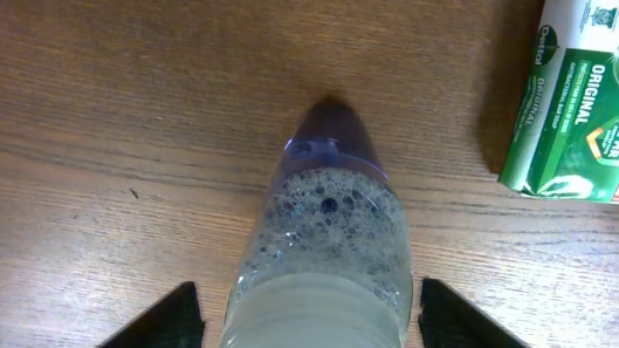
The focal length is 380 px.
Counting only the direction the gripper points, the green pack at [609, 75] is ahead of the jaw tips by 8 cm.
The planar move that aligns the end effector with the green pack at [609, 75] is 12 cm right and 4 cm up.
